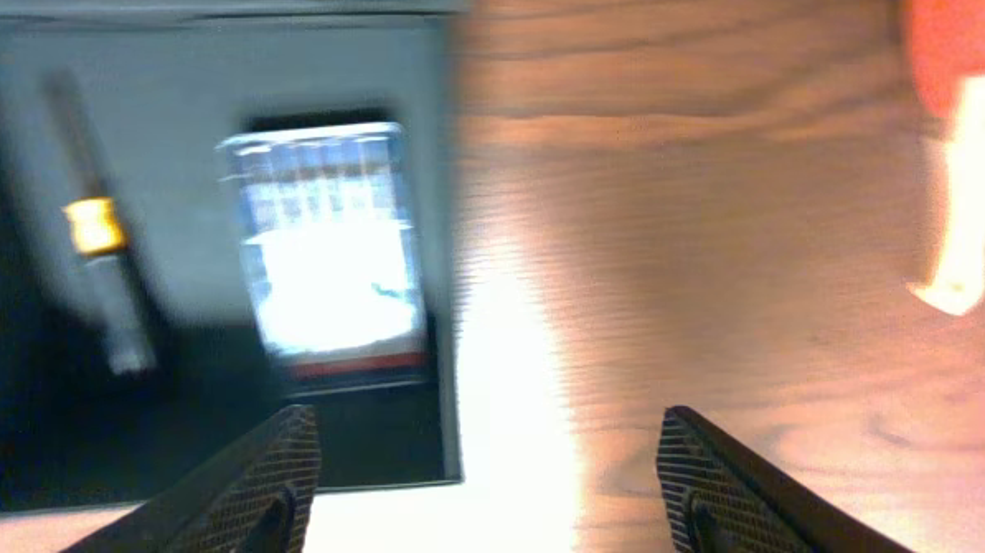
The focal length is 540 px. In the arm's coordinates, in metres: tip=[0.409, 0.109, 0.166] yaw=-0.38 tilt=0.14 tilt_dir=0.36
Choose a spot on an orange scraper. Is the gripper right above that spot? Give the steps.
Orange scraper: at (961, 15)
Where the gripper would land: (448, 207)
Offset right in the picture ≈ 0.230 m
Offset up in the picture ≈ 0.088 m
Picture right, in the arm's axes = (cos(yaw), sin(yaw)) = (cos(-0.38), sin(-0.38)) = (0.929, -0.371)
Picture up, in the arm's axes = (-sin(yaw), cos(yaw)) = (0.371, 0.929)
Move = offset right × picture right + offset up × picture up = 0.230 × (0.929, -0.371) + 0.088 × (0.371, 0.929) = (0.246, -0.004) m
New position = tip + move = (0.409, 0.109) + (0.246, -0.004) = (0.655, 0.105) m
Distance to move = √(0.246² + (-0.004)²) = 0.246 m
Lined up (within 0.02 m)? 0.246 ≥ 0.02, so no
